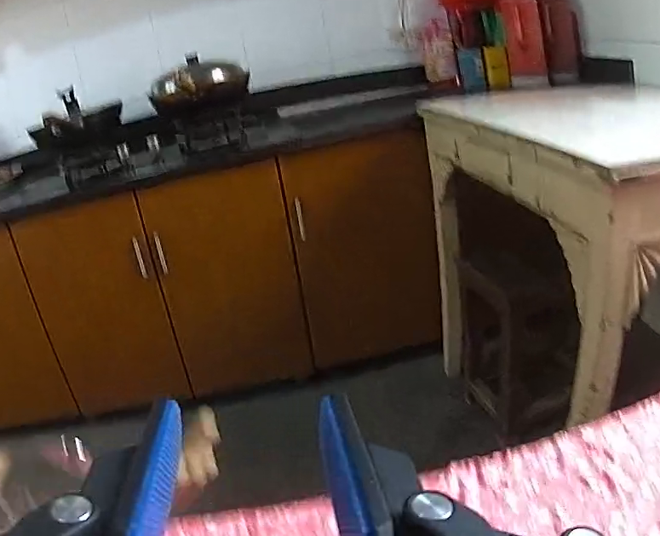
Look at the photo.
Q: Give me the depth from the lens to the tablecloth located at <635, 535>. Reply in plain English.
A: Its depth is about 0.32 m.
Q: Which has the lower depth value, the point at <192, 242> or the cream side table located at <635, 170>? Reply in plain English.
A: the cream side table located at <635, 170>
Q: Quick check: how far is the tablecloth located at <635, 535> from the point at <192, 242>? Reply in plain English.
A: It comes to 1.20 m.
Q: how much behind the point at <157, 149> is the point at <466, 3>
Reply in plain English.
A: About 0.24 m.
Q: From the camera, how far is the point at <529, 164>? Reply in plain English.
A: Estimated at 0.80 m.
